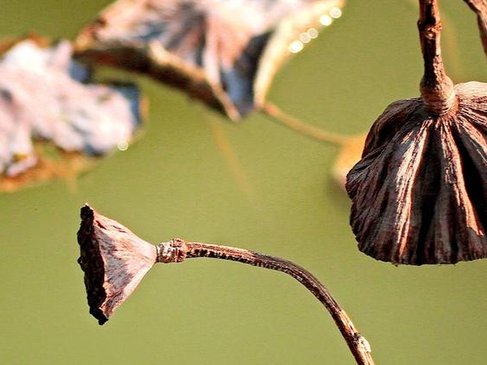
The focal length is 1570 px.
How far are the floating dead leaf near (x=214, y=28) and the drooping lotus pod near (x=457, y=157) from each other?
347 millimetres
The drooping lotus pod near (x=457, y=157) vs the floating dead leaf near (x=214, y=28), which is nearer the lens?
the drooping lotus pod
